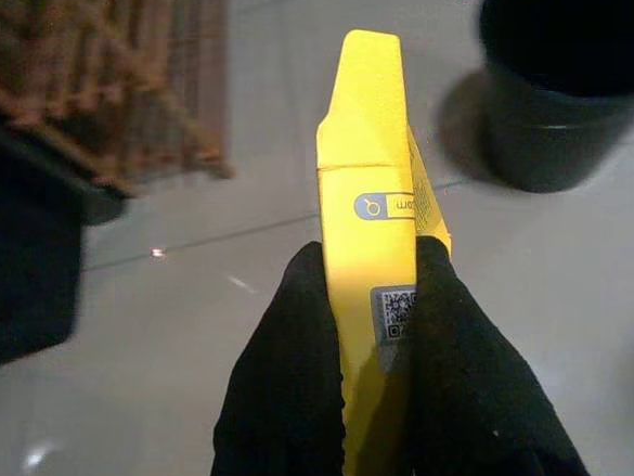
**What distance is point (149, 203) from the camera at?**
That's 35.9 inches.

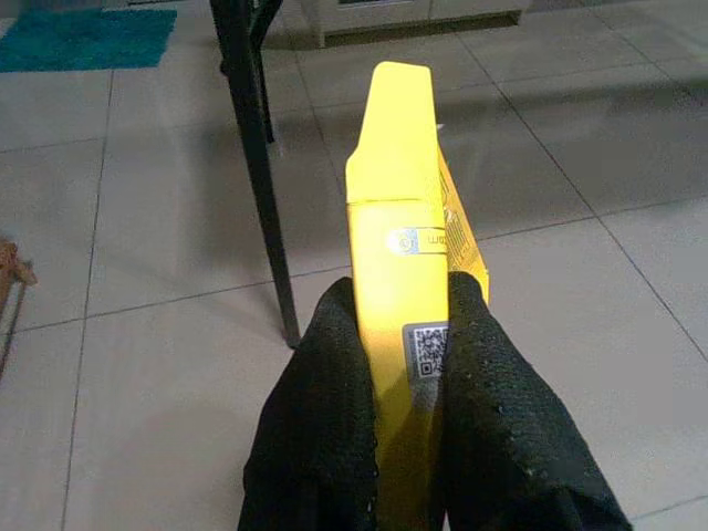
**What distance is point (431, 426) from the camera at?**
That's 2.7 inches.

